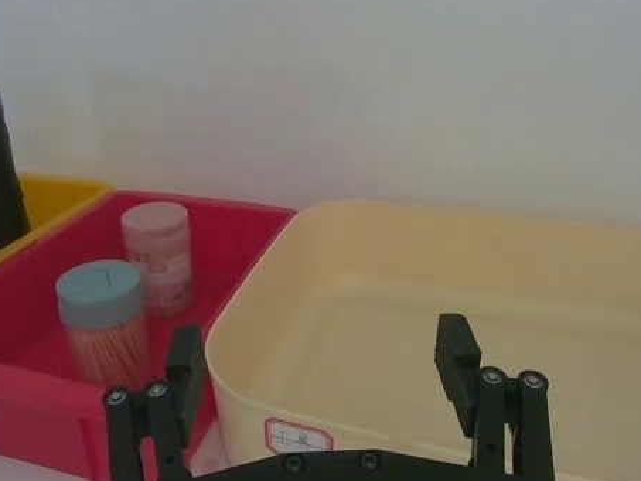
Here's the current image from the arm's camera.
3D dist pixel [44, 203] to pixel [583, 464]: 0.473 m.
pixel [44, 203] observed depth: 0.505 m.
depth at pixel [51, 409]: 0.261 m.
